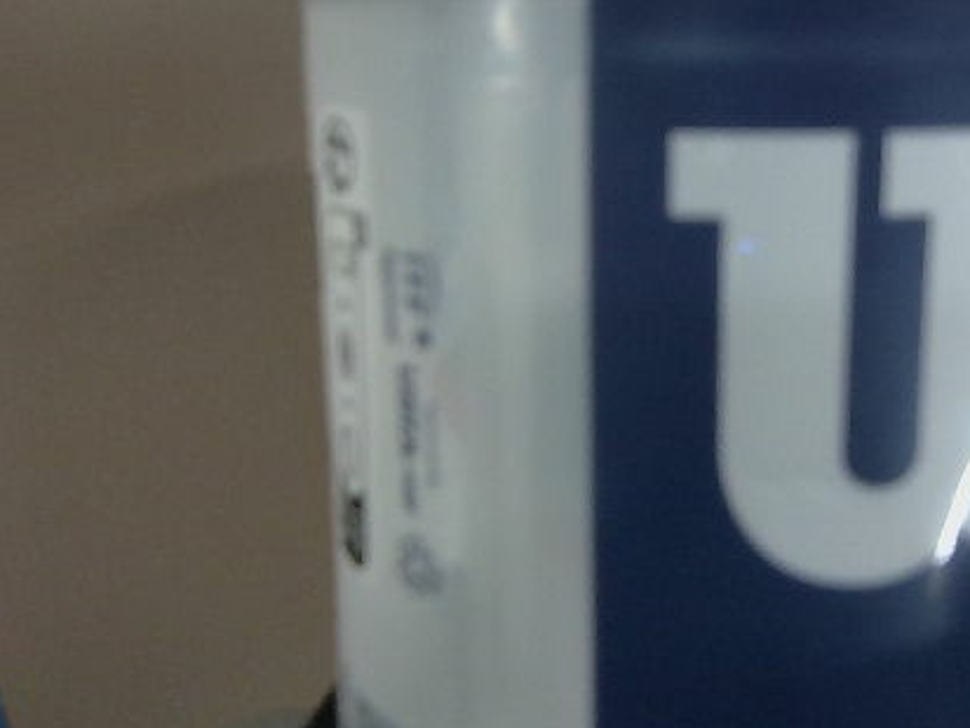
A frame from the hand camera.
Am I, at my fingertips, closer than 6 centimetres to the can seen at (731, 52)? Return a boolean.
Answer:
false
